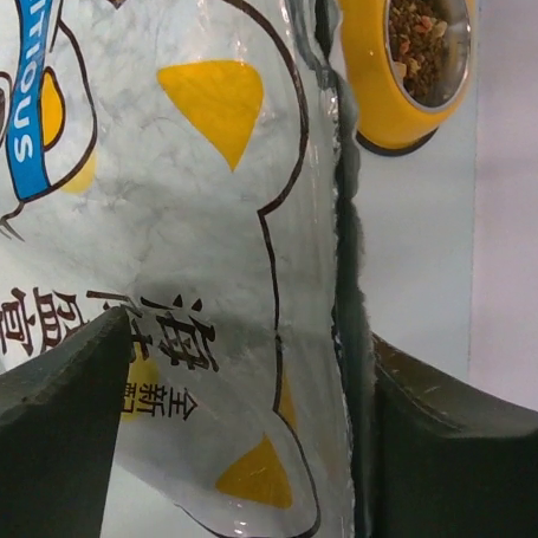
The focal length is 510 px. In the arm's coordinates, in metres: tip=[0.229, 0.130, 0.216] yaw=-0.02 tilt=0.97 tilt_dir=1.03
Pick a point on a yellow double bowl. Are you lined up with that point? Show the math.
Yellow double bowl: pixel (399, 121)
Going straight down, the gripper lands at: (30, 261)
Gap right in the image: about 0.328 m
Gap up in the image: about 0.112 m
Image right, in the arm's axes = (cos(yaw), sin(yaw)) = (cos(-0.02), sin(-0.02)) = (1.000, -0.020)
Image up, in the arm's axes = (-sin(yaw), cos(yaw)) = (0.020, 1.000)
Move = gap right * image right + gap up * image up = 0.328 * (1.000, -0.020) + 0.112 * (0.020, 1.000) = (0.330, 0.105) m
New position = tip + move = (0.229, 0.130) + (0.330, 0.105) = (0.559, 0.235) m
Distance to move = sqrt(0.330^2 + 0.105^2) = 0.346 m
Lined up (within 0.02 m)? 0.346 >= 0.02, so no
